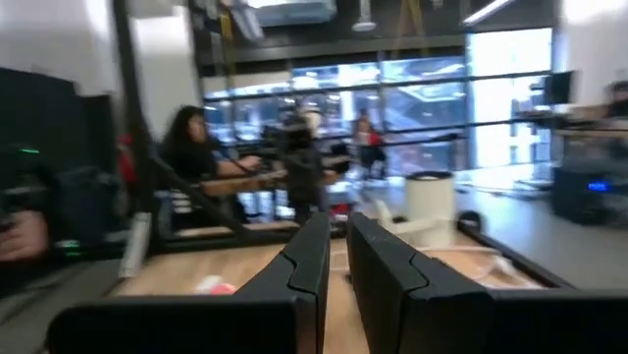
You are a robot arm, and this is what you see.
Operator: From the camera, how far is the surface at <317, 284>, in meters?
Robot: It's 0.062 meters away.
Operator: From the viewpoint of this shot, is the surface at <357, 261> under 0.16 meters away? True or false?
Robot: true
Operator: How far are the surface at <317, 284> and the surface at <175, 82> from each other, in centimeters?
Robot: Best guess: 393.4 centimeters.
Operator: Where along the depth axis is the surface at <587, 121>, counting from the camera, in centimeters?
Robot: 315.2 centimeters, roughly.
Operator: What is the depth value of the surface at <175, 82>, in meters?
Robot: Its depth is about 3.534 meters.
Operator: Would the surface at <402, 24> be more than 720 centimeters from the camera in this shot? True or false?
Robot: false
